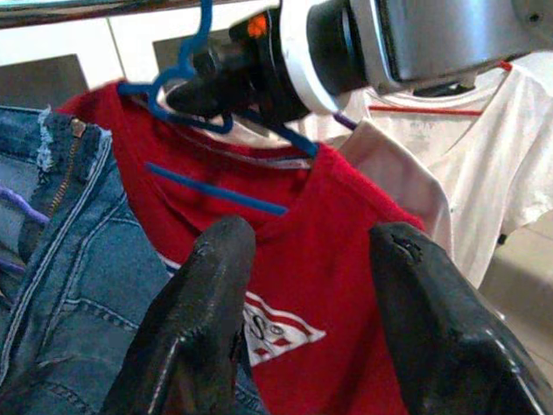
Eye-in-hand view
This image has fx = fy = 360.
Relative to the camera, the spot at column 457, row 24 sits at a depth of 13.7 cm.
The distance between the camera and the spot at column 160, row 127 comes out to 26.8 cm.
In this image, the depth of the spot at column 95, row 159 is roughly 19.3 cm.
The camera is separated from the spot at column 40, row 223 by 19.0 cm.
Comparing the spot at column 329, row 172 and the spot at column 16, row 111, the more distant object is the spot at column 329, row 172.
The distance between the lens and the spot at column 93, row 137 is 19.2 cm.
Measured in 3D, the distance from the spot at column 160, row 127 to the spot at column 329, row 172 is 13.2 cm.
